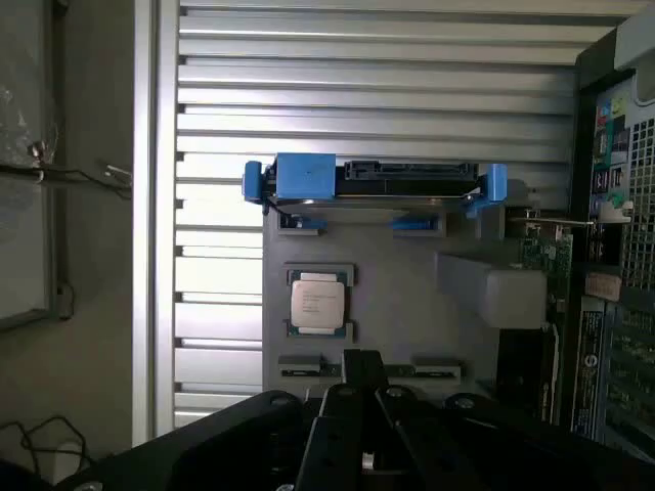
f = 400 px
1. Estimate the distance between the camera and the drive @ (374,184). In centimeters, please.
about 18.2 cm
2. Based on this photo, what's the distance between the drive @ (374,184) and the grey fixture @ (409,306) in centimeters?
about 17.4 cm
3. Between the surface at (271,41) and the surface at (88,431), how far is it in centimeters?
about 131.2 cm
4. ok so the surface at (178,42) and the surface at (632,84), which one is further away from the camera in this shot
the surface at (178,42)
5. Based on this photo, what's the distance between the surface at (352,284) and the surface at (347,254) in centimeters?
about 2.6 cm
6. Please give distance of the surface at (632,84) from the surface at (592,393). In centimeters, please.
about 23.4 cm
